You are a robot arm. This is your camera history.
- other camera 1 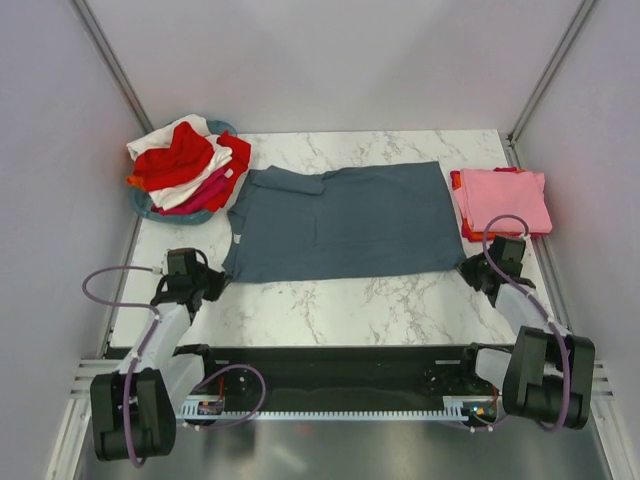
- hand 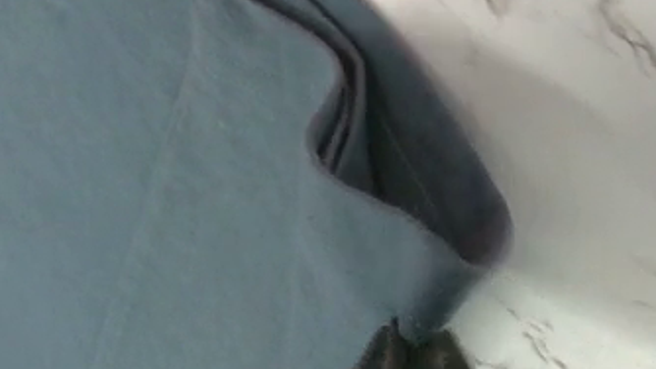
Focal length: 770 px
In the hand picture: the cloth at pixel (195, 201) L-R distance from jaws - left: 2.4 in
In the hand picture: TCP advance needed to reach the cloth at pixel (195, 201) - 2.7 in
